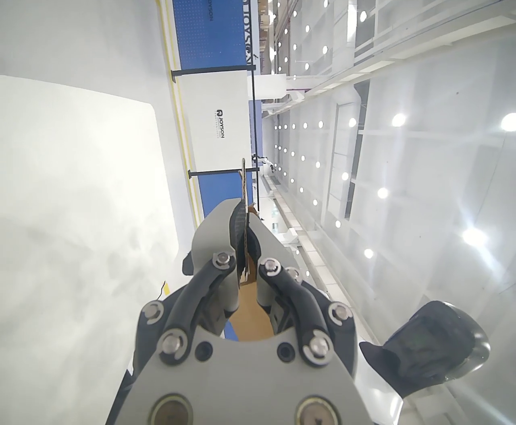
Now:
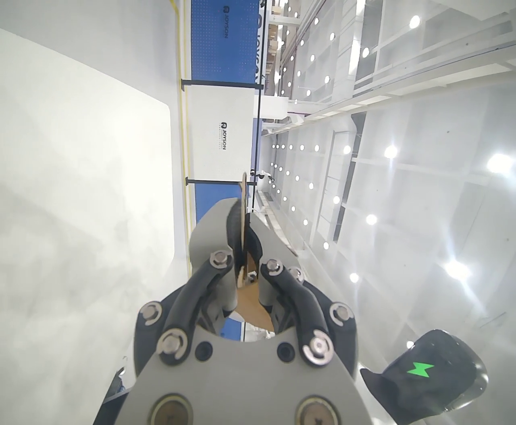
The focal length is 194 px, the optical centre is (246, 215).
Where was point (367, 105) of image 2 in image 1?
[370, 73]
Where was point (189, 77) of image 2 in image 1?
[179, 67]
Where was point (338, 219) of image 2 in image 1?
[348, 196]
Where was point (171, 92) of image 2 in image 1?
[162, 85]
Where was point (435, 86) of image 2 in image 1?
[439, 45]
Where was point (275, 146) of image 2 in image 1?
[278, 127]
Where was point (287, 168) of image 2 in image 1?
[292, 148]
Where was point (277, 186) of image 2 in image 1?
[283, 168]
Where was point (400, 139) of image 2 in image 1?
[408, 105]
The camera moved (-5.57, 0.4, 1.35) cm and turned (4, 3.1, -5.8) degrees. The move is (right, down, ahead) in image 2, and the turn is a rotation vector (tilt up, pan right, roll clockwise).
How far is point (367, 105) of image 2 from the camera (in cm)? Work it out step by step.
Same point in image 1: (370, 73)
Lens distortion: too large to triangulate
Estimated depth ~ 484.3 cm
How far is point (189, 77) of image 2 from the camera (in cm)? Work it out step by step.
Same point in image 1: (179, 67)
Lens distortion: too large to triangulate
Estimated depth ~ 268.3 cm
